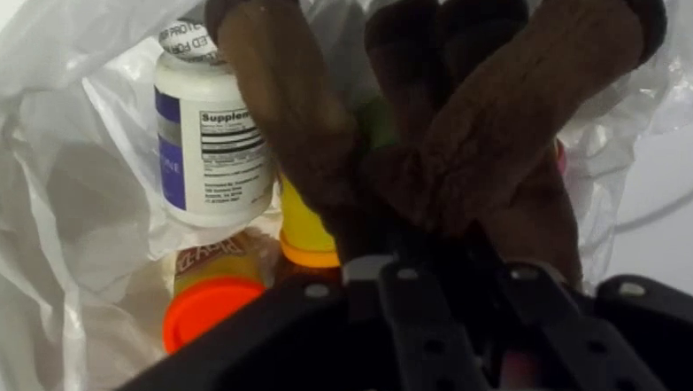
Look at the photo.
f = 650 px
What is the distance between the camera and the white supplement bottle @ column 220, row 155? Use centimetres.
24.2
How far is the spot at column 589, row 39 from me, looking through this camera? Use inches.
5.7
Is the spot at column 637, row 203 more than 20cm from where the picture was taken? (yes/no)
yes
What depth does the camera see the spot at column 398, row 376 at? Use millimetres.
95
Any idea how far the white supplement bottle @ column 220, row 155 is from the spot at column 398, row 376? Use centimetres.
16.2
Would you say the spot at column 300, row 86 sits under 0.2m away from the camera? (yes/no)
yes
